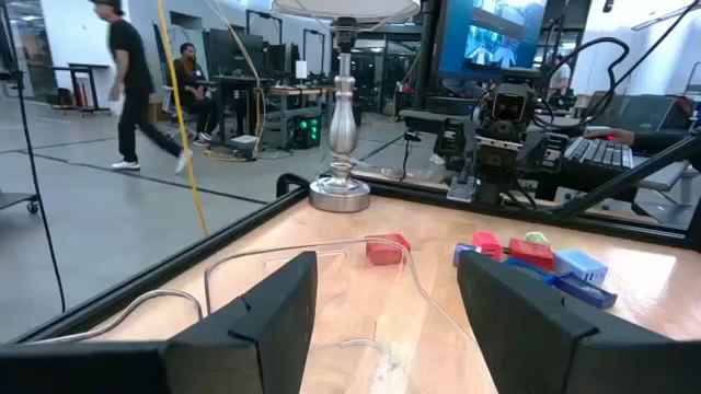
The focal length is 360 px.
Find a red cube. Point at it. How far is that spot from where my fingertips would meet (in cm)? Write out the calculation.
Where the fingertips would meet: at (386, 262), depth ≈ 11.0 cm
Red cube: at (533, 253), depth ≈ 49.2 cm
Ahead = object depth - fingertip depth = 49.2 - 11.0 = 38.2 cm
Right of the fingertips ≈ 24.1 cm
Down from the fingertips ≈ 5.4 cm
Distance = √(ahead² + right² + down²) = √(38.2² + 24.1² + 5.4²) = 45.5 cm
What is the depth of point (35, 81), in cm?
534.1
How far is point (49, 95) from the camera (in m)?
5.468
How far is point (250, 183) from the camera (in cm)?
343.6
